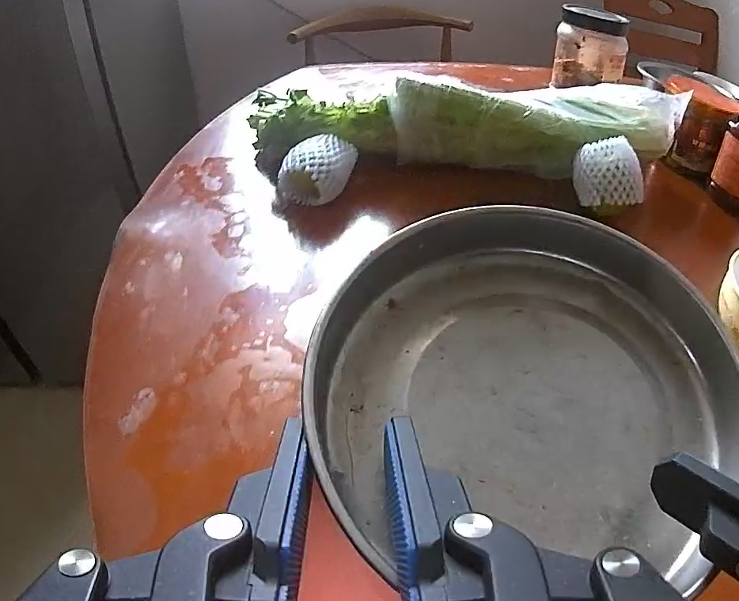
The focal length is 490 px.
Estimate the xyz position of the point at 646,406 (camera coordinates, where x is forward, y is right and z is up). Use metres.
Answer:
(0.139, 0.092, -0.035)

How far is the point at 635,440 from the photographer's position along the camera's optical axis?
13.2cm

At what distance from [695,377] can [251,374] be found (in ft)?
0.75

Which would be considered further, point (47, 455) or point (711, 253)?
point (47, 455)

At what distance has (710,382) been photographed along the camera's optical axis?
0.13 meters

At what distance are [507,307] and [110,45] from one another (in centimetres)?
87.6

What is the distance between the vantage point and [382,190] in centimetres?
41.3

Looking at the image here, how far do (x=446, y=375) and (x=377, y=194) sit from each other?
0.938ft

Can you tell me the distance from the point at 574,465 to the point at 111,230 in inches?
35.55

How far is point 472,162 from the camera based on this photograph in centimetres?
42.6

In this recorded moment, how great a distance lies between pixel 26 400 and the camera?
3.607 feet

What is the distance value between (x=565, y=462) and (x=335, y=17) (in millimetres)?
1283

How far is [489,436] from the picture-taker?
13.5cm

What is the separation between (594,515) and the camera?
0.390 feet

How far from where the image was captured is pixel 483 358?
0.15 m

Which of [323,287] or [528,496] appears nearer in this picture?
[528,496]

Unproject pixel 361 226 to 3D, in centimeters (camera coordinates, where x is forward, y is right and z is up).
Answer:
(37.7, -0.6, 5.7)

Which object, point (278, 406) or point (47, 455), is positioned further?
point (47, 455)

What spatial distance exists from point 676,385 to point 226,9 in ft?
4.48

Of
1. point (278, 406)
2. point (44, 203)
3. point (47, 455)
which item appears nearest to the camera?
point (278, 406)

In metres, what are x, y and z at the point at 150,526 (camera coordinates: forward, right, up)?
(0.206, -0.109, -0.113)

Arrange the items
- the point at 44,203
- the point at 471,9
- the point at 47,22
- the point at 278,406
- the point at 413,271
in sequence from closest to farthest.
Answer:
the point at 413,271 < the point at 278,406 < the point at 47,22 < the point at 44,203 < the point at 471,9

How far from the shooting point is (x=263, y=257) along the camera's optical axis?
0.35m
